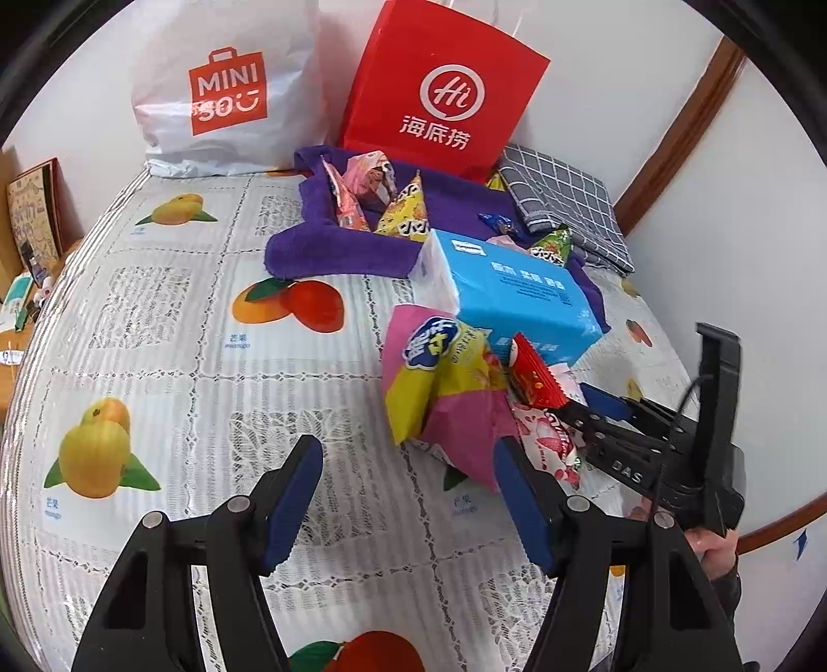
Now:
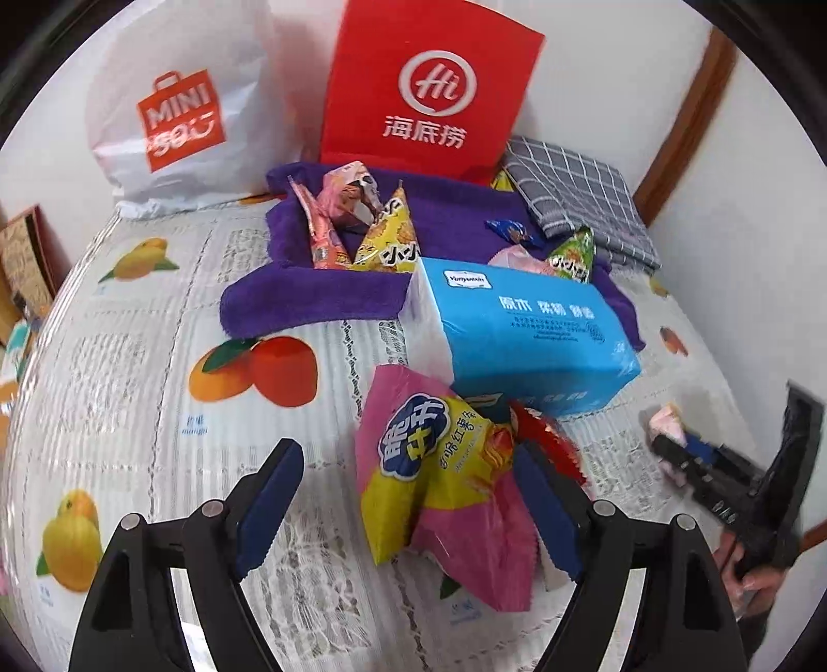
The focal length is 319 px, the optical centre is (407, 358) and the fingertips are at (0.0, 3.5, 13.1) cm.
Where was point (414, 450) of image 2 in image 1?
[435, 348]
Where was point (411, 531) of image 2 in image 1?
[427, 417]
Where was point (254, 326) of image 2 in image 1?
[293, 269]
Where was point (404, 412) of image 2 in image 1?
[425, 327]
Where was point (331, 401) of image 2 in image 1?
[356, 332]
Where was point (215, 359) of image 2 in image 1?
[257, 292]
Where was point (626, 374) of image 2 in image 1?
[589, 335]
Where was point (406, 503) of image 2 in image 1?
[425, 392]
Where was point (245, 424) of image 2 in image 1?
[284, 342]
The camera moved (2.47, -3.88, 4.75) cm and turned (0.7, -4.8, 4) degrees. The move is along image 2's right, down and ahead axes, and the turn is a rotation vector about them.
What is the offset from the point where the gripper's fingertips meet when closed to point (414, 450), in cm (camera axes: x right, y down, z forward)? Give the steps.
In image 1: (435, 348)
Lens distortion: small
Corrected for the turn = (435, 348) rotated by (-0.7, 4.8, -4) degrees = (462, 349)
Disparity in y = 349 - 450 = -101 px
Pixels from centre = 349 - 358 = -9 px
Depth = (focal length * move down - pixels from centre * move ahead) / disparity = (319 * (-3.88) - (-9) * 4.75) / (-101) = (-1237.72 - (-42.75)) / (-101) = -1194.97 / (-101) = 11.8 cm
Right of the camera = (x - centre x) * depth / focal length = (414 - 407) * 11.8 / 319 = 0.3 cm
Down from the camera = (y - centre y) * depth / focal length = (450 - 358) * 11.8 / 319 = 3.4 cm
From the fingertips = (right, down, depth) - fingertips = (0.3, 3.4, 11.8) - (0.0, 3.5, 13.1) = (0.3, -0.1, -1.3) cm
Would closing now pinch that exact spot? yes
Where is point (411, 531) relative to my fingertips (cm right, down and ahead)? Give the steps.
In image 1: (427, 417)
Lens distortion: too large to triangulate
Depth: about 11.5 cm
Right of the camera: about 0.2 cm
Down from the camera: about 7.0 cm
From the fingertips = (right, down, depth) - fingertips = (0.2, 7.0, 11.5) - (0.0, 3.5, 13.1) = (0.2, 3.5, -1.6) cm
Would closing now pinch that exact spot? no
